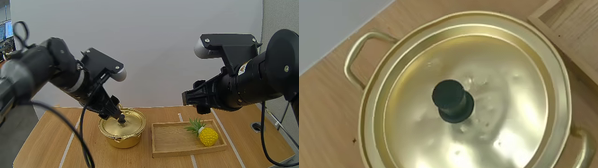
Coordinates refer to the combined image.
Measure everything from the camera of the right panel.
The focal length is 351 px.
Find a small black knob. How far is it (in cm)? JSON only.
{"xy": [452, 101], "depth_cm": 24.1}
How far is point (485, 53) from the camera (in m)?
0.28
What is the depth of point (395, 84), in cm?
29.0
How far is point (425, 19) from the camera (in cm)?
39.5
